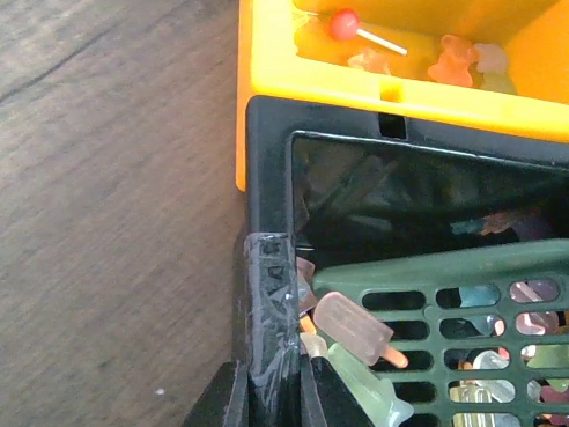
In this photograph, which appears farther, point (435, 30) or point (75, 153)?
point (435, 30)

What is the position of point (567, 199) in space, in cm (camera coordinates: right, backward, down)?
(8.2, -13.3, -0.4)

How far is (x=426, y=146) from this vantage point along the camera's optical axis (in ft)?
0.36

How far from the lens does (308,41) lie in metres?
0.21

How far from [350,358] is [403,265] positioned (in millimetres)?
35

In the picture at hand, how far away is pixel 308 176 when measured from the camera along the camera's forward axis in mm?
116

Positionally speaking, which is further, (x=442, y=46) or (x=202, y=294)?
(x=442, y=46)

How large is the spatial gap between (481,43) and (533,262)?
0.14 m

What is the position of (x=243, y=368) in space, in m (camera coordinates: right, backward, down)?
(-0.008, -0.084, 0.029)

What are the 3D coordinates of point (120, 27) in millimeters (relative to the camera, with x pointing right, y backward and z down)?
(-71, -194, -80)

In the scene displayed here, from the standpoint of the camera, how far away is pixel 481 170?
11.7cm

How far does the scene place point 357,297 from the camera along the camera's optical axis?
0.16 meters

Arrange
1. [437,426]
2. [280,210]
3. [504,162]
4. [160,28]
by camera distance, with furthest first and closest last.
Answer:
[160,28] > [437,426] > [504,162] > [280,210]

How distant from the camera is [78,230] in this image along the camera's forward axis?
158 millimetres

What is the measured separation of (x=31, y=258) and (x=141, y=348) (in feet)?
0.16

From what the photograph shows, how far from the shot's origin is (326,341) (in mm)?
148

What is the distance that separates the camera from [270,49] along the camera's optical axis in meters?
0.11

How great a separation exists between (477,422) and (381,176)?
89 mm

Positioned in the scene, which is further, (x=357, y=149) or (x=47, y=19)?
(x=47, y=19)

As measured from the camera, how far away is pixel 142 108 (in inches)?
7.19

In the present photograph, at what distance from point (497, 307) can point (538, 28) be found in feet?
0.48

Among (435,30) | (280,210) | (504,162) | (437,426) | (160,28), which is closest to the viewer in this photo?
(280,210)

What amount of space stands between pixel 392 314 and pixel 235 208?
0.07 metres
